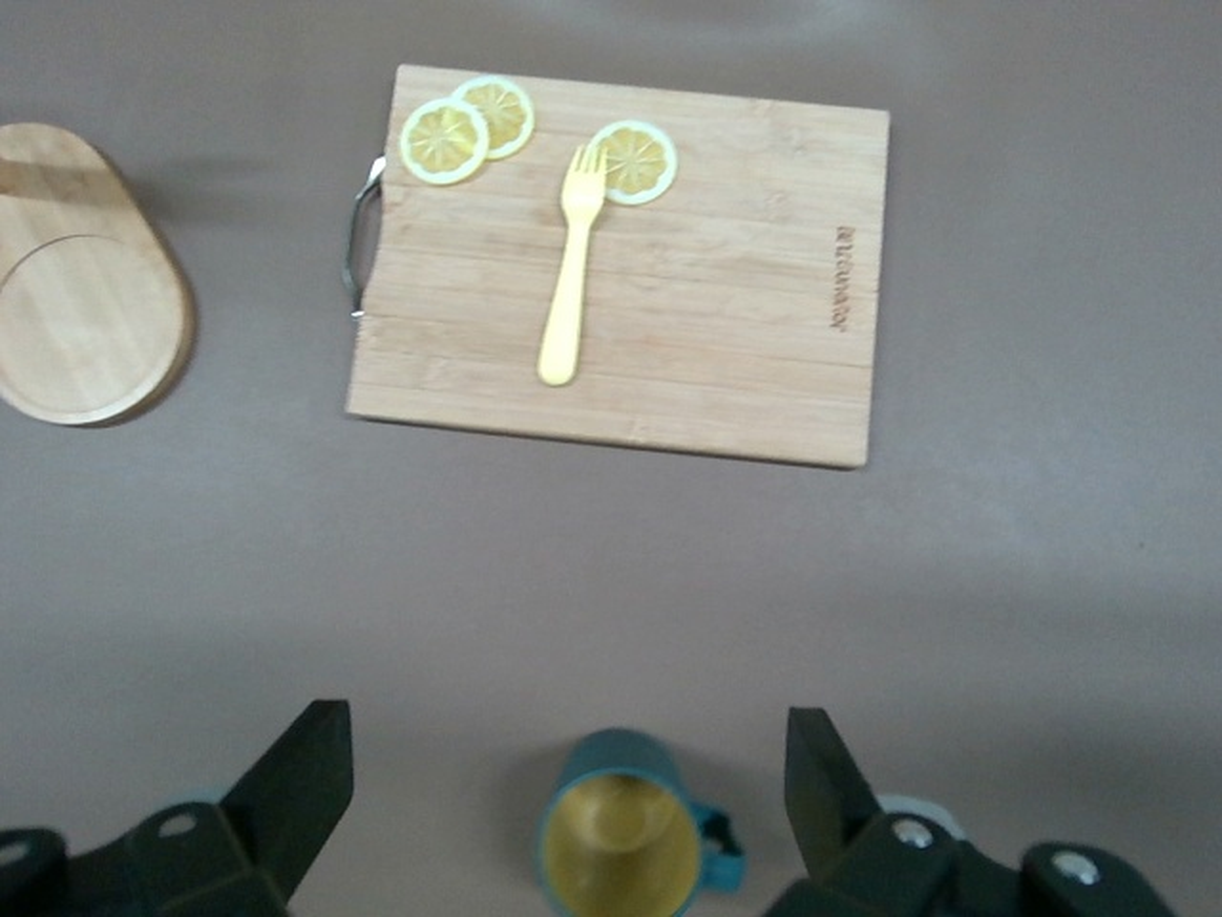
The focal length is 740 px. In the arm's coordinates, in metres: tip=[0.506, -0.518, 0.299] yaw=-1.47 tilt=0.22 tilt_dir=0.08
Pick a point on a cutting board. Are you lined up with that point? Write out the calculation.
Cutting board: pixel (728, 335)
Spot straight below the gripper: (601, 629)
Offset right in the image ~ 0.084 m
Offset up in the image ~ 0.183 m
Image right, in the arm's axes = (cos(yaw), sin(yaw)) = (cos(-1.47), sin(-1.47)) = (0.101, -0.995)
Image up, in the arm's axes = (-sin(yaw), cos(yaw)) = (0.995, 0.101)
Move = offset right * image right + offset up * image up = 0.084 * (0.101, -0.995) + 0.183 * (0.995, 0.101) = (0.191, -0.065) m
Target = tip + move = (0.506, -0.518) + (0.191, -0.065) = (0.697, -0.583) m
Distance to move = sqrt(0.191**2 + (-0.065)**2) = 0.202 m
Lined up (within 0.02 m)? 0.202 >= 0.02, so no
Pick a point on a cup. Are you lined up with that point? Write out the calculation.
Cup: pixel (631, 849)
Spot straight below the gripper: (601, 629)
Offset right in the image ~ 0.015 m
Offset up in the image ~ -0.120 m
Image right, in the arm's axes = (cos(yaw), sin(yaw)) = (cos(-1.47), sin(-1.47)) = (0.101, -0.995)
Image up, in the arm's axes = (-sin(yaw), cos(yaw)) = (0.995, 0.101)
Move = offset right * image right + offset up * image up = 0.015 * (0.101, -0.995) + (-0.120) * (0.995, 0.101) = (-0.118, -0.027) m
Target = tip + move = (0.506, -0.518) + (-0.118, -0.027) = (0.388, -0.545) m
Distance to move = sqrt((-0.118)**2 + (-0.027)**2) = 0.121 m
Lined up (within 0.02 m)? 0.121 >= 0.02, so no
